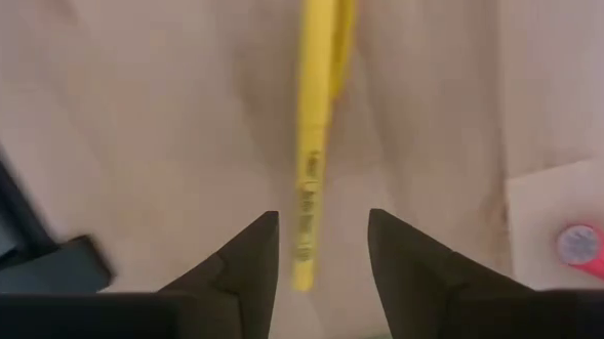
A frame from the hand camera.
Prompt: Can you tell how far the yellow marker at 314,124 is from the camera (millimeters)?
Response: 120

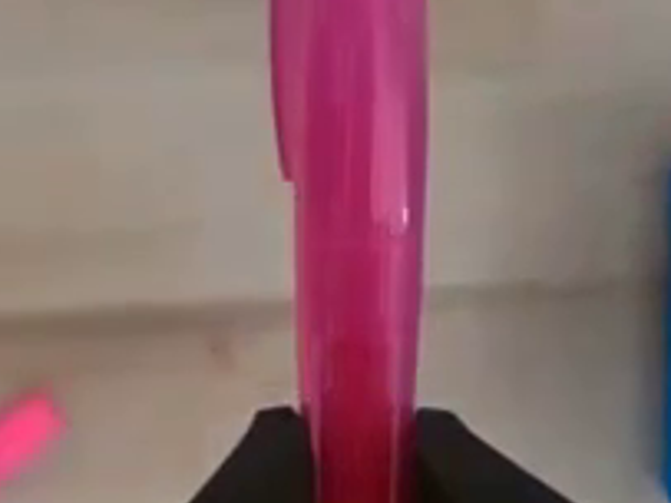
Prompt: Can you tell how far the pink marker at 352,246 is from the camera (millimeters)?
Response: 99

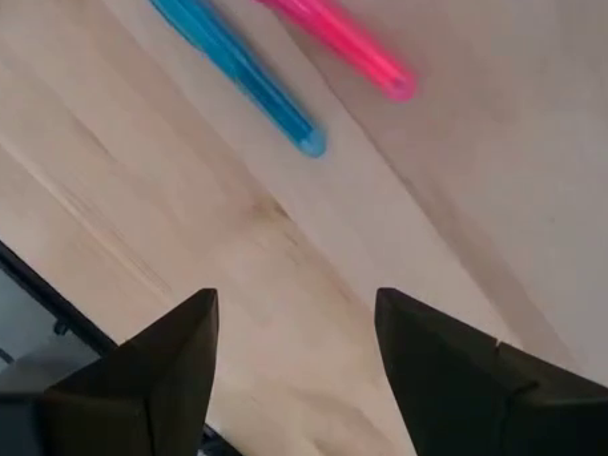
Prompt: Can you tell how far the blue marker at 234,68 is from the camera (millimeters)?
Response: 149

